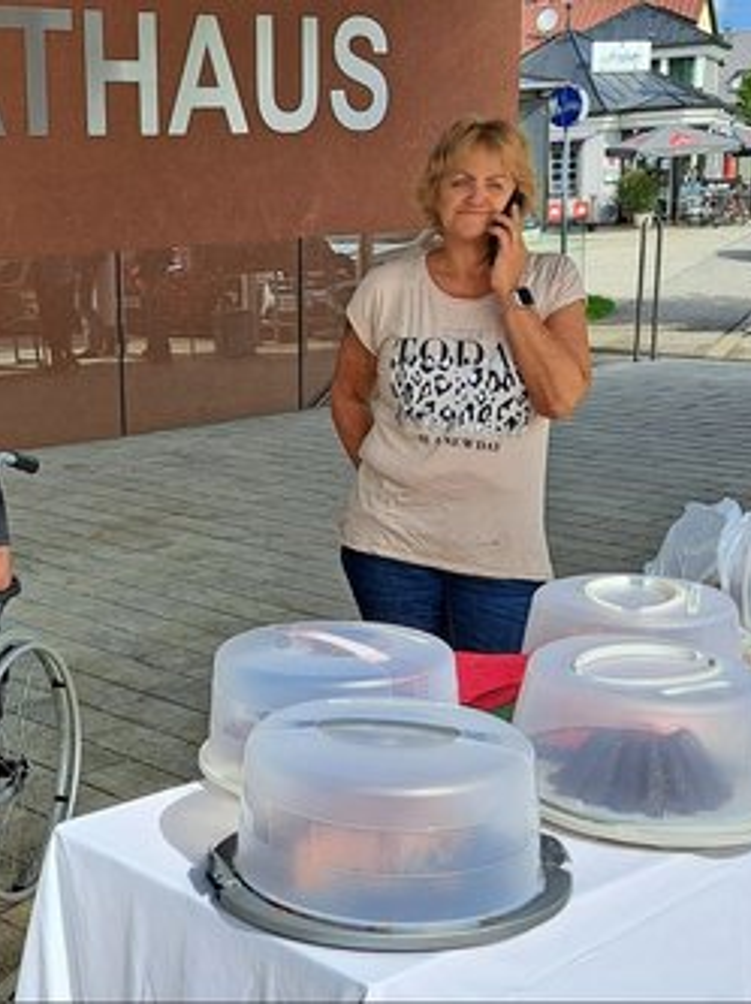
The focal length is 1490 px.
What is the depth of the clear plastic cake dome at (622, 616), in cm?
209.8
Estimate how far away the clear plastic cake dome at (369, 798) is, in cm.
145.7
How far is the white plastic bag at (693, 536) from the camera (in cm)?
243.9
